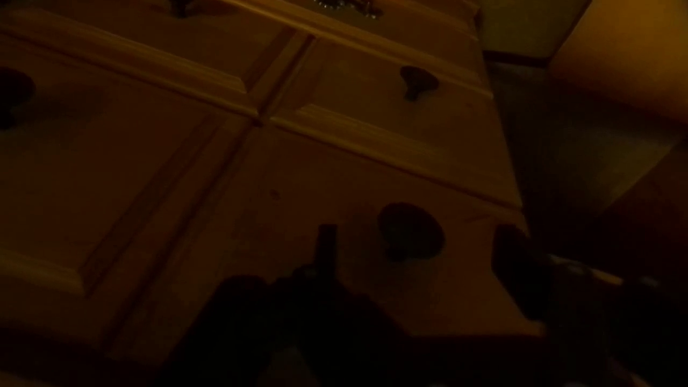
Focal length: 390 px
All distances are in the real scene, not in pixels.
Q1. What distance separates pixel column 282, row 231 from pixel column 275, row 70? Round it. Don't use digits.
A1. Fifteen centimetres

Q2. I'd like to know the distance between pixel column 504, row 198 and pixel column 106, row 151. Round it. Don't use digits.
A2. Twenty-three centimetres

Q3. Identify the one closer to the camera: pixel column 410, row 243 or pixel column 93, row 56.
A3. Pixel column 410, row 243

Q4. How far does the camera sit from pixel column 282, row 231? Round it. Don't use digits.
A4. Eighteen centimetres

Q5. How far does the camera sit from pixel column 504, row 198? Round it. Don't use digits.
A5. Twenty-six centimetres

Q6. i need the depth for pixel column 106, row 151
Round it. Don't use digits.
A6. Eighteen centimetres

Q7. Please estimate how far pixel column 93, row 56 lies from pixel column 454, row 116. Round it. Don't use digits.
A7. Twenty-five centimetres

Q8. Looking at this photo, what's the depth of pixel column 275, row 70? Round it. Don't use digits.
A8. Twenty-eight centimetres

